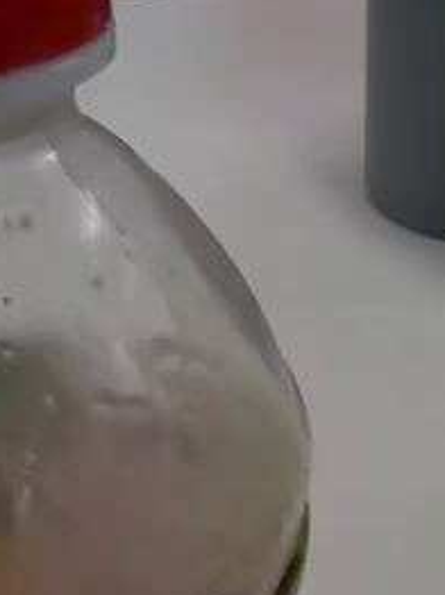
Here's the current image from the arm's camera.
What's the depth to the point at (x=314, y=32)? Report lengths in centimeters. 83.9 cm
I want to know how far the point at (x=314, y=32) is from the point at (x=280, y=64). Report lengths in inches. 3.7 in
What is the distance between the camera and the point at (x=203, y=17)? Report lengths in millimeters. 913 mm
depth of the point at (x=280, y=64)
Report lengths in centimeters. 76.2 cm
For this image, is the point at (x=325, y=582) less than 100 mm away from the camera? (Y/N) N
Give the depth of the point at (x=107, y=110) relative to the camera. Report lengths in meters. 0.682 m
